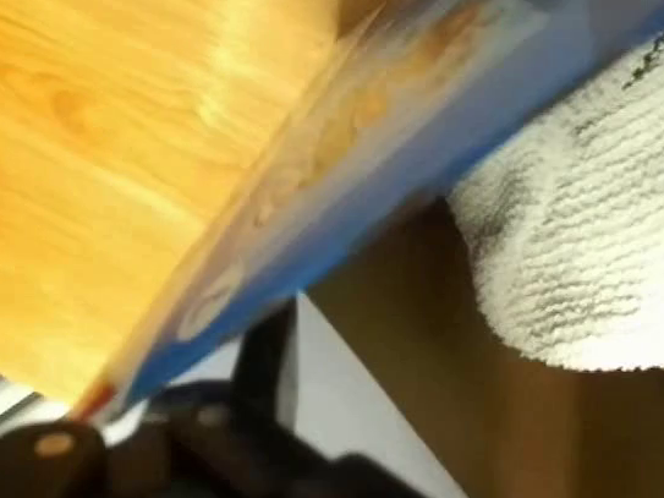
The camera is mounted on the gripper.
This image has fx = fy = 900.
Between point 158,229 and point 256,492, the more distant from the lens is point 158,229.
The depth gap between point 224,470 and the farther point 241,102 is 251 mm.
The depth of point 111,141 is 389 mm.
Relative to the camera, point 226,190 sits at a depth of 383 mm.
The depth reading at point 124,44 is 360 mm.
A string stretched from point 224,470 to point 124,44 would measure 284 mm.
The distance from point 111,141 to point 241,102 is 67 mm.
